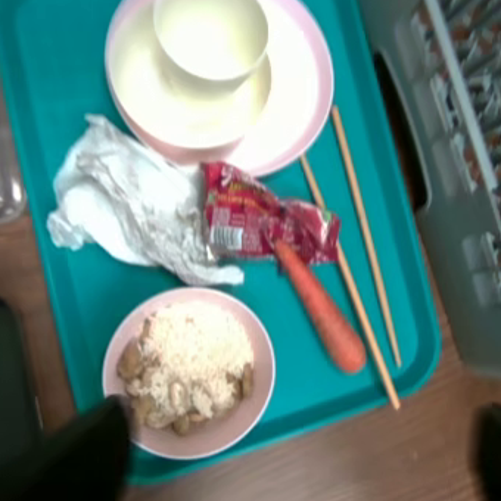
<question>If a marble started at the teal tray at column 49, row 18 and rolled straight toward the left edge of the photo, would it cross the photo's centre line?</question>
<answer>no</answer>
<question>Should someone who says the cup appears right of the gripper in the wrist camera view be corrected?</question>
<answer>yes</answer>
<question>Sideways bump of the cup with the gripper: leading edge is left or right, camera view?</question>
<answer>left</answer>
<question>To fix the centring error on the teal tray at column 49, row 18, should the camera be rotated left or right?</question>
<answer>left</answer>
